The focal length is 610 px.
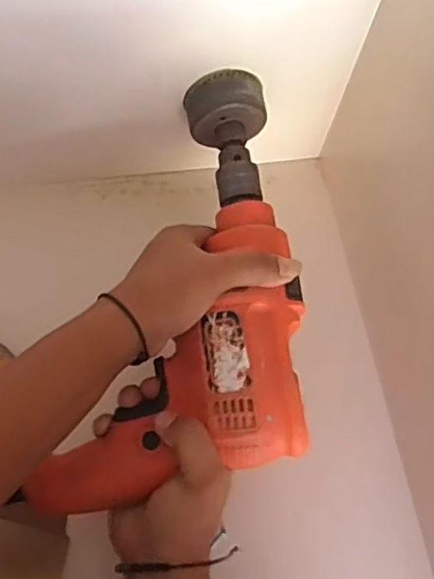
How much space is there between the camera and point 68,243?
1.843 ft

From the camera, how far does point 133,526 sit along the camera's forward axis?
1.307 feet

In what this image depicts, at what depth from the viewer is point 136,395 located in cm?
42.5

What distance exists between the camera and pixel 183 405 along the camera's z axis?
0.410 metres

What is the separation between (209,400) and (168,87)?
27.8cm

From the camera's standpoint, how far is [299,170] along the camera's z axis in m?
0.610

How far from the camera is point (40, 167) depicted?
1.806 ft

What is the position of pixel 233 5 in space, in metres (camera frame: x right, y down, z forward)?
(0.010, -0.225, 0.480)

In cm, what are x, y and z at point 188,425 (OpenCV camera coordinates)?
(-2.1, 8.4, 39.1)

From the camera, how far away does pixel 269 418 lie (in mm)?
401

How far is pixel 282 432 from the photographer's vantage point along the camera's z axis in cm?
40.3

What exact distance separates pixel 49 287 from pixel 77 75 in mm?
193

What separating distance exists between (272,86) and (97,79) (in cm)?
15.2

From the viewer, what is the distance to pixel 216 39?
0.502 meters

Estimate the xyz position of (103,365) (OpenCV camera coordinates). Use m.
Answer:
(-0.071, 0.045, 0.368)
